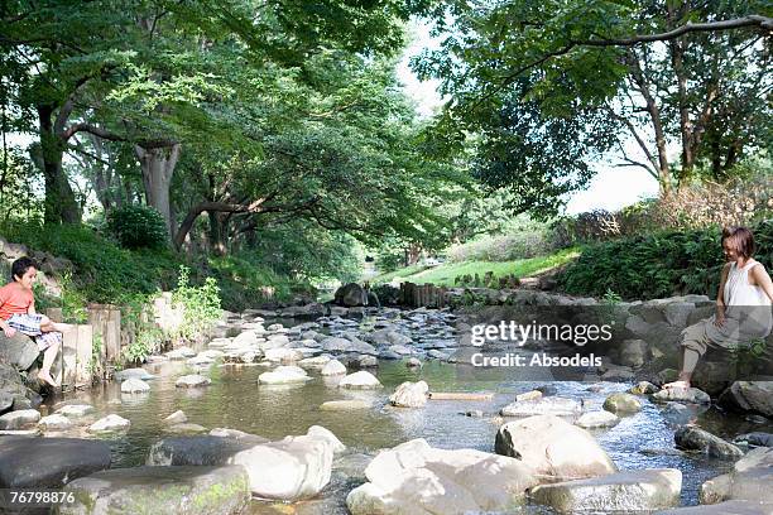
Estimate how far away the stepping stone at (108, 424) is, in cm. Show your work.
Endpoints: (87, 428), (130, 422)
Actual span: about 37.4 cm
Span in the image = sqrt((130 - 87)^2 + (428 - 422)^2) = 43 px
Focal length: about 710 px
Distance from the camera = focal length * actual span / span in the image = 710 * 37.4 / 43 = 617.5 cm
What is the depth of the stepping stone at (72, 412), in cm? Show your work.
Endpoints: (55, 411), (93, 411)
Actual span: about 36.0 cm
Span in the image = 93 - 55 = 38 px
Distance from the camera = focal length * actual span / span in the image = 710 * 36.0 / 38 = 672.6 cm
